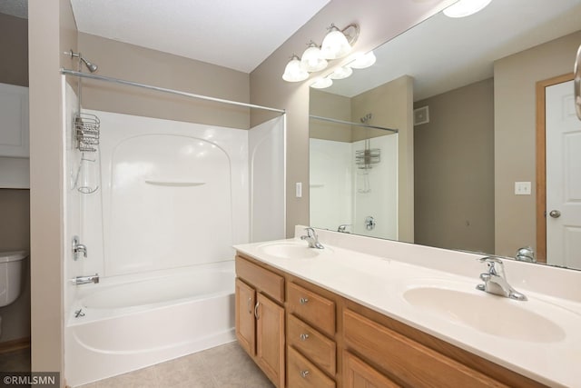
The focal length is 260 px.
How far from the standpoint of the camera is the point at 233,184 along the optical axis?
2.93 m

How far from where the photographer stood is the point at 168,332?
75.9 inches

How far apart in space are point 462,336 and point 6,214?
2.98 metres

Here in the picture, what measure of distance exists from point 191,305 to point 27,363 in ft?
3.94

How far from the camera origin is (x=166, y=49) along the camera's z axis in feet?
8.24

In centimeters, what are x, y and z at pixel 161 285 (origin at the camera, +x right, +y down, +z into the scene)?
(-121, 85, 247)

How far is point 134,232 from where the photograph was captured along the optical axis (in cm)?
245

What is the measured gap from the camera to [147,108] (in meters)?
2.50

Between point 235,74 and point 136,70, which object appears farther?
point 235,74

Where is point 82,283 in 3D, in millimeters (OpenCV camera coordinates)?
(-1580, 675, 2010)

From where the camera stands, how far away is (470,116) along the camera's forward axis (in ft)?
3.82

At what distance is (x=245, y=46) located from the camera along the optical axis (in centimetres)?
244

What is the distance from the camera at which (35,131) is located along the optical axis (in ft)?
4.75

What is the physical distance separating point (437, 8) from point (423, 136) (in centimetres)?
60

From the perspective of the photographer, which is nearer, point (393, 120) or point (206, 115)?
point (393, 120)

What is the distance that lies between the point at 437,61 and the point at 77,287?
9.35 feet

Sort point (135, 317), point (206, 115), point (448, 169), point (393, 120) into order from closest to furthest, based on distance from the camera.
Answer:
point (448, 169) < point (393, 120) < point (135, 317) < point (206, 115)

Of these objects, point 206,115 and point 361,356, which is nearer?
point 361,356

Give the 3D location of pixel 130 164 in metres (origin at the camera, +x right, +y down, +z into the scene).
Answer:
(-1.48, -0.28, 2.44)

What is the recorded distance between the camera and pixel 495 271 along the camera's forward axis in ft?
3.18

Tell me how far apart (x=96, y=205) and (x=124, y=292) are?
786mm

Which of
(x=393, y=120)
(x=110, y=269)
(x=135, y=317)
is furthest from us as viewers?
(x=110, y=269)

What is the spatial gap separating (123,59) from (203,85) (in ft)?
2.33
